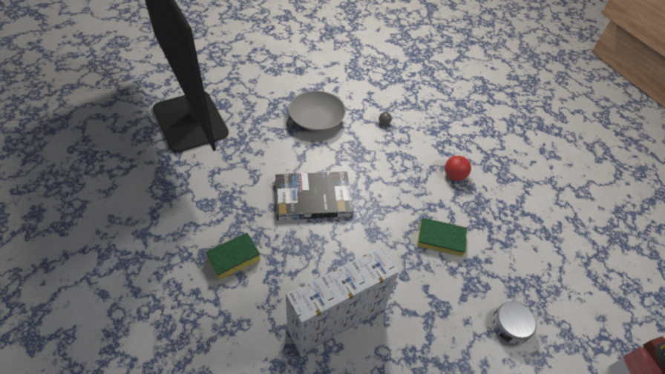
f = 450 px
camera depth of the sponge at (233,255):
1.009 meters
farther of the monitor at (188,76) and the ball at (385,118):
the ball
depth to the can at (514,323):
0.946 meters
